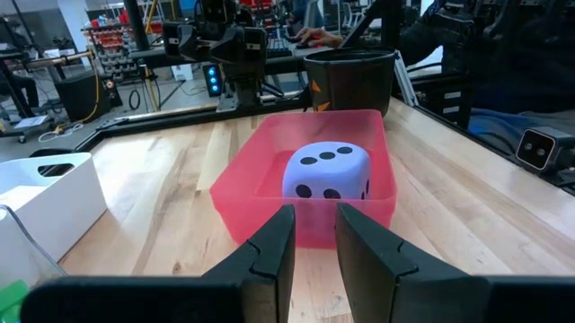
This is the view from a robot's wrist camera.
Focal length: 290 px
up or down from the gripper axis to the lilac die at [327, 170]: down
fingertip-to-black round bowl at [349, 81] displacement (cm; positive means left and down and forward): [-9.2, -1.8, 43.1]
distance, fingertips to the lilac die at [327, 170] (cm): 17.3
